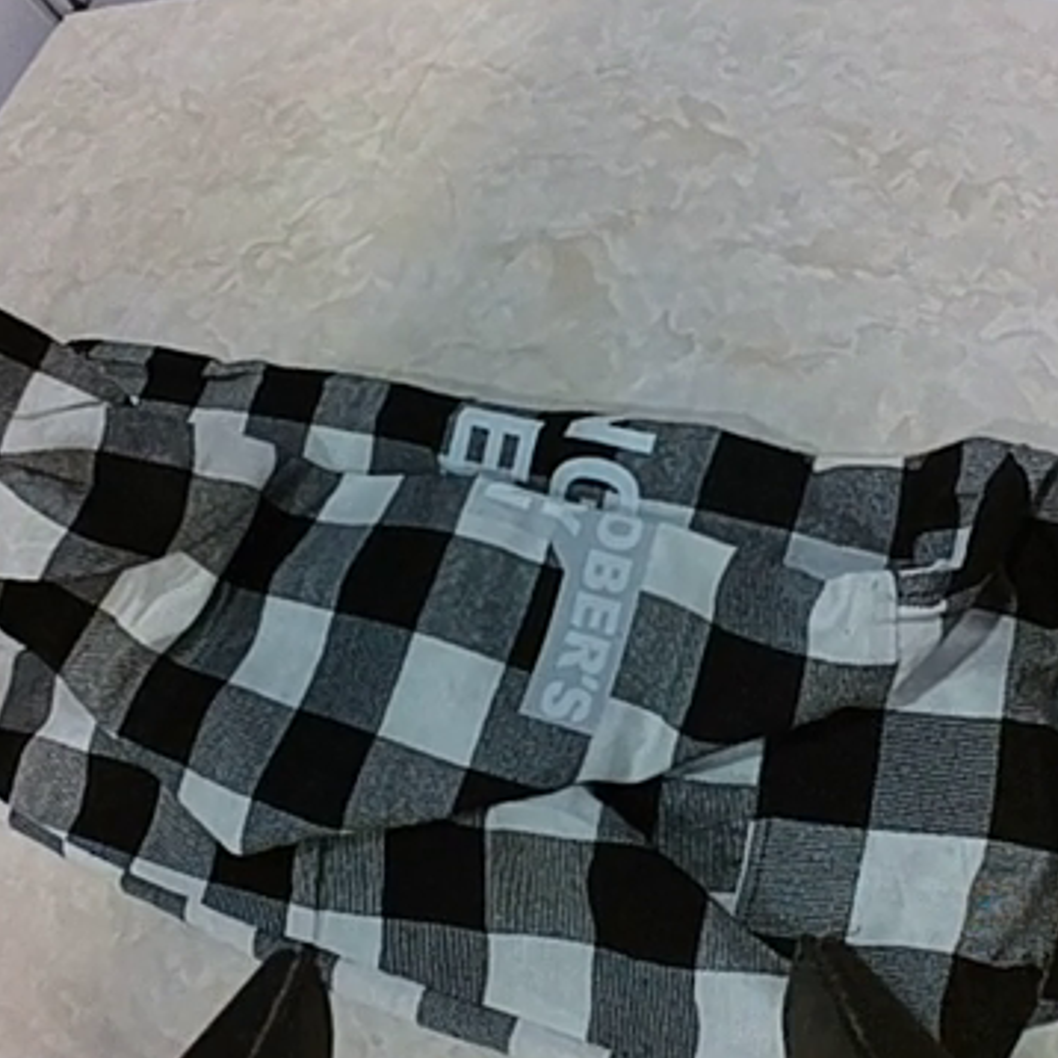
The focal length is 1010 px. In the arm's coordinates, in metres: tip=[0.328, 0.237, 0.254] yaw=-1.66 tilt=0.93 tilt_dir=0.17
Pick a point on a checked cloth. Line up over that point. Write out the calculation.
Checked cloth: at (536, 716)
Spot straight below the gripper: (794, 942)
Offset right in the image ≈ -0.076 m
Offset up in the image ≈ 0.081 m
Image right, in the arm's axes = (cos(yaw), sin(yaw)) = (cos(-1.66), sin(-1.66)) = (-0.089, -0.996)
Image up, in the arm's axes = (-sin(yaw), cos(yaw)) = (0.996, -0.089)
Move = offset right × image right + offset up × image up = -0.076 × (-0.089, -0.996) + 0.081 × (0.996, -0.089) = (0.087, 0.068) m
New position = tip + move = (0.328, 0.237) + (0.087, 0.068) = (0.415, 0.305) m
Length of the move = √(0.087² + 0.068²) = 0.110 m
Lined up to begin with (within 0.02 m)? 0.110 ≥ 0.02, so no
